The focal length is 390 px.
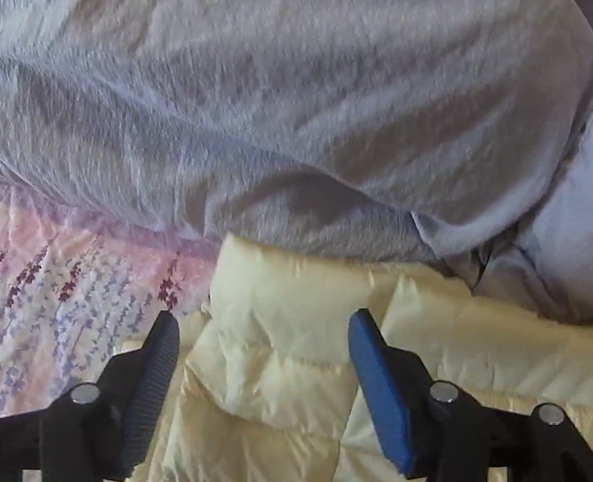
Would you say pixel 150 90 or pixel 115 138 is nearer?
pixel 150 90

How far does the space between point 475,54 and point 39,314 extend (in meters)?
0.341

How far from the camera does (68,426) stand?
0.059 metres

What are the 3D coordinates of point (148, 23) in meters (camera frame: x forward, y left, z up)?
(0.163, 0.074, 0.112)

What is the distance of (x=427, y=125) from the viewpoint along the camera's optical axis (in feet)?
0.661

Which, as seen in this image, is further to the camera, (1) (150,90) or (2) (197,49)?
(1) (150,90)

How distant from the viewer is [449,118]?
19.8cm

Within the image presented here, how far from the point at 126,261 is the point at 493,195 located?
29.0cm

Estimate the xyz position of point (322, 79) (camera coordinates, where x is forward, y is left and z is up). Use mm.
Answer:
(181, -14, 81)

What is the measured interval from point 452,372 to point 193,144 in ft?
0.693

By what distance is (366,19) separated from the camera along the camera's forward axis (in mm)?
161

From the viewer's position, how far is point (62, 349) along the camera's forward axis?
238mm

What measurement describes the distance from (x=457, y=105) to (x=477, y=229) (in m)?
0.123

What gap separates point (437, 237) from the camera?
287mm

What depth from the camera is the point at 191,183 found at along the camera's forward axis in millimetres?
242

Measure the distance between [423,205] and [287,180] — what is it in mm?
96

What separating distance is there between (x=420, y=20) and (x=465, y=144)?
0.277ft

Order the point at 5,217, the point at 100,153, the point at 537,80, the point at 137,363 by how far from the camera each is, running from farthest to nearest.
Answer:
the point at 5,217, the point at 100,153, the point at 537,80, the point at 137,363

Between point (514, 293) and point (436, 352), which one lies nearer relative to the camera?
point (436, 352)

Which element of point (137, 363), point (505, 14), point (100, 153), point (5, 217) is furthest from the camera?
point (5, 217)

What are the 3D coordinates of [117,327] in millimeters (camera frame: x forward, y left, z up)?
(257, 132, -66)

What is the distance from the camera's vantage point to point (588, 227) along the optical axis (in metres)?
0.233

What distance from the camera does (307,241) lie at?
27.4 centimetres
